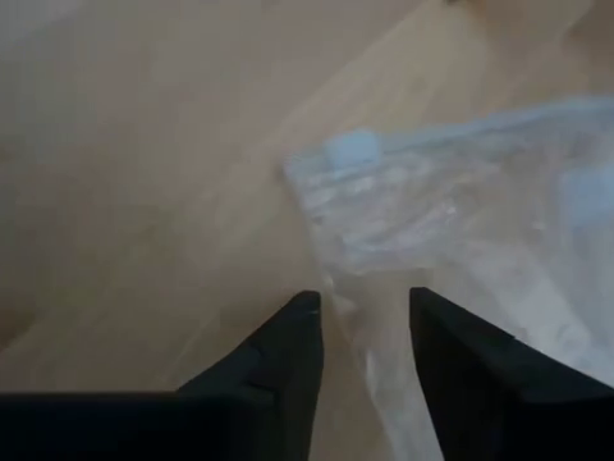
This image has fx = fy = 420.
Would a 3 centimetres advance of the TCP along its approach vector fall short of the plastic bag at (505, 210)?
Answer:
Yes.
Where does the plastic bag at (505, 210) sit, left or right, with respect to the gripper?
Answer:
Right.
